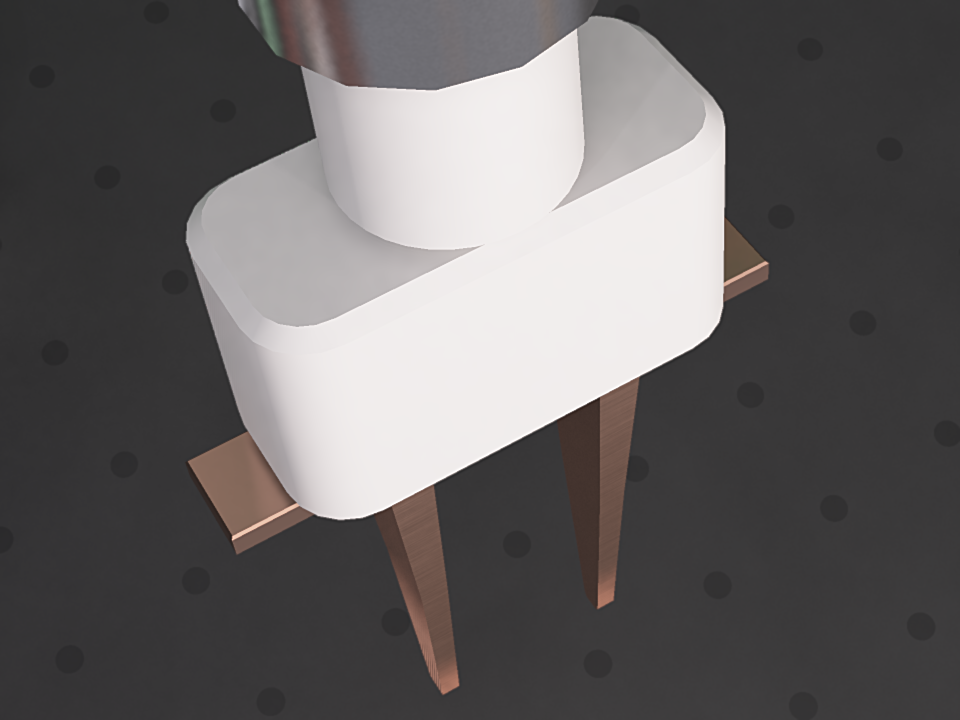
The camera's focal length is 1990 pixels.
Could you check which is nearer to the camera, the surface at column 532, row 435 or the surface at column 669, row 234?

surface at column 669, row 234

Now determine: the surface at column 570, row 447 or the surface at column 177, row 527, which is farther from the camera?

surface at column 177, row 527

please estimate depth for the surface at column 356, row 42
Report lengths in inches.

11.6

i need the depth for the surface at column 383, row 572
Report lengths in inches.

26.2

Need depth of the surface at column 750, row 427 from the camera. Report lengths in inches.

26.8

